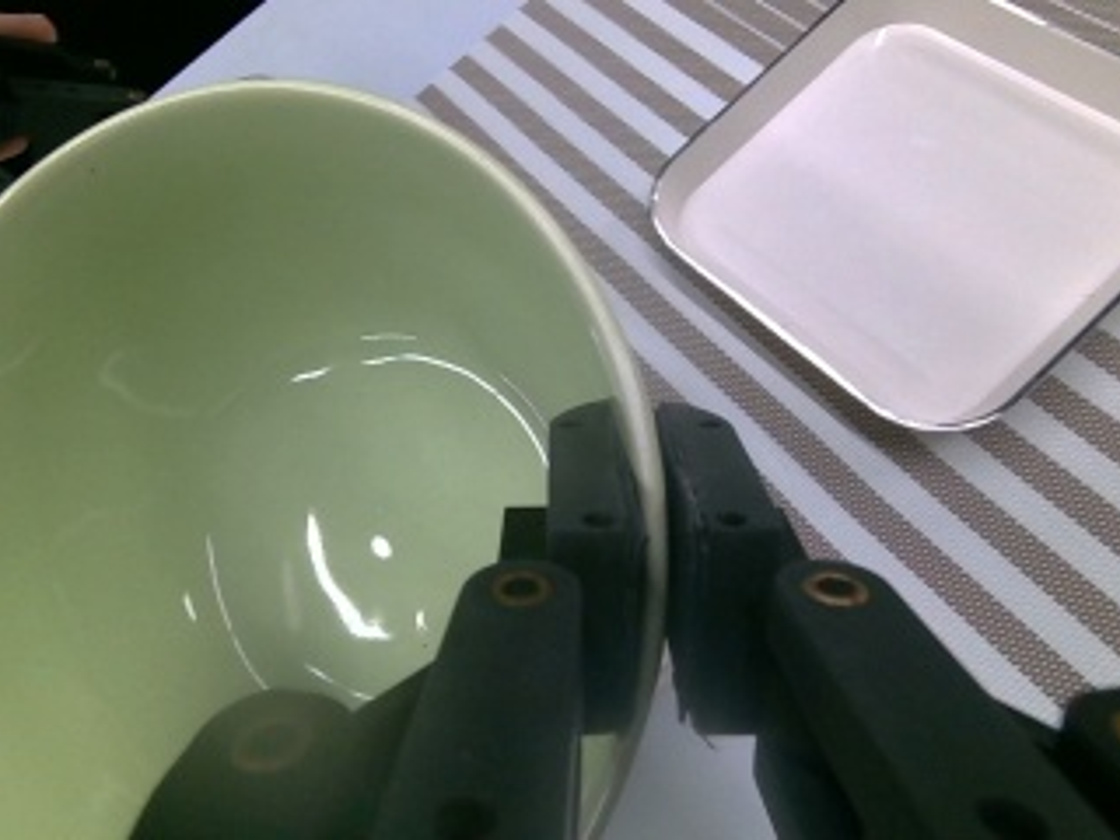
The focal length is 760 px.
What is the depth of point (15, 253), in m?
0.100
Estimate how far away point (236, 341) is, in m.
0.136
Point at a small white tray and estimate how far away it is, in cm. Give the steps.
Pixel: (953, 173)
Opposite edges: (783, 338), (1084, 46)
Size in the image = sqrt((1084 - 783)**2 + (338 - 46)**2) = 419 px
Actual size ~ 14.8 cm
Distance from the camera = focal length * actual size / size in the image = 760 * 14.8 / 419 = 26.8 cm
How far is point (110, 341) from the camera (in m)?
0.122
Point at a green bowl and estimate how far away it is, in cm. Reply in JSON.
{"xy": [257, 334], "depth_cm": 13.7}
